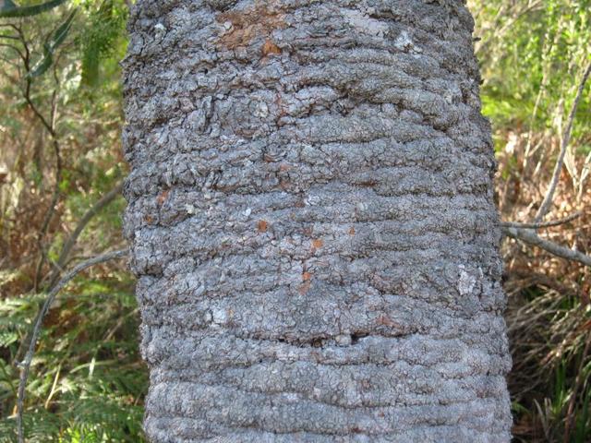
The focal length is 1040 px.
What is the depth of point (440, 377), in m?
0.71
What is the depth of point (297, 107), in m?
0.72
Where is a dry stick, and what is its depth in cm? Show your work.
Pixel: (79, 231)
Edges: (48, 285), (120, 182)
Size in the image = sqrt((120 - 48)^2 + (285 - 182)^2) = 126 px
Actual size: about 16.0 cm
Depth = focal length * actual size / size in the image = 1040 * 16.0 / 126 = 132.1 cm
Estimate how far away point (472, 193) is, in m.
0.75
